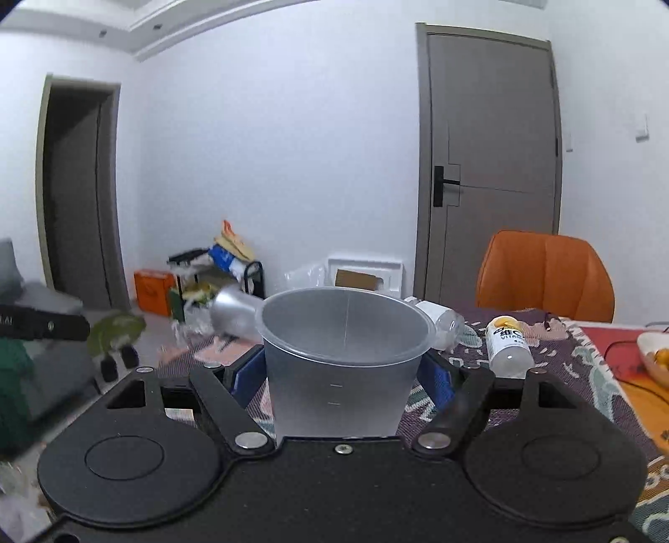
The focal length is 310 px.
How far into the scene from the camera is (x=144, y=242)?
2.15 meters

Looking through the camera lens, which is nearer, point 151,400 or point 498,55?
point 151,400

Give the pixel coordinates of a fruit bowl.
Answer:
[650, 351]

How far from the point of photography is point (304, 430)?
113 millimetres

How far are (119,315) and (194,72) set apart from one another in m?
2.01

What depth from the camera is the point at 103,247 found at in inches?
79.93

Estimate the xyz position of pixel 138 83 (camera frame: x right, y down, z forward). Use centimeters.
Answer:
(-177.7, -171.2, 185.5)

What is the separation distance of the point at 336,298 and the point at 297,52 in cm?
201.4

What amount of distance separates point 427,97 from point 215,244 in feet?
5.18

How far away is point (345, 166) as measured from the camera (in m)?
1.65

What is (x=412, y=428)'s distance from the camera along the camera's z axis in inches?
11.60

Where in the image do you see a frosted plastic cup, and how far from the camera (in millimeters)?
(341, 364), 99 millimeters

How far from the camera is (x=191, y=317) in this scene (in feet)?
6.21

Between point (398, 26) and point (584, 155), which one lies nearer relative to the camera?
point (584, 155)

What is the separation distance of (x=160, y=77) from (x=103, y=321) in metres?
2.05

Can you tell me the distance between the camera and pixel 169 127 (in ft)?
6.12

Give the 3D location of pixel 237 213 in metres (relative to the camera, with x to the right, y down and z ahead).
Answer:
(-0.681, -0.432, 1.891)

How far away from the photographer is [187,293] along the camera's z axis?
192.3 centimetres
